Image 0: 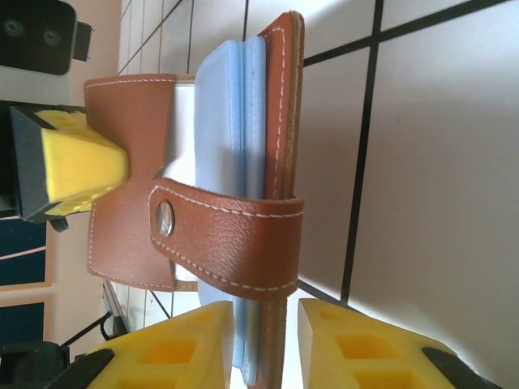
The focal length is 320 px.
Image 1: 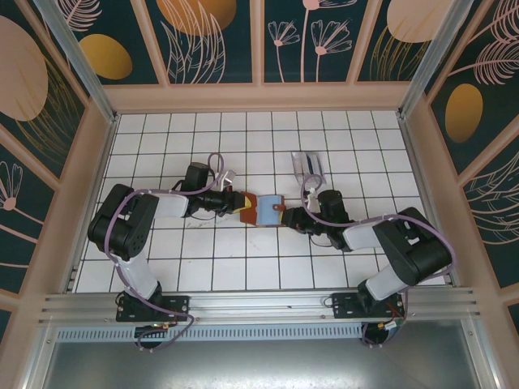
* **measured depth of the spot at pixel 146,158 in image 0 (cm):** 14.6
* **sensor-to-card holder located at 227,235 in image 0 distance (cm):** 8.0
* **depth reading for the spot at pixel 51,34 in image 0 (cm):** 18.1
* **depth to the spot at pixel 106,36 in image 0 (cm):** 63.6
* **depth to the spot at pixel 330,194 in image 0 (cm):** 13.1
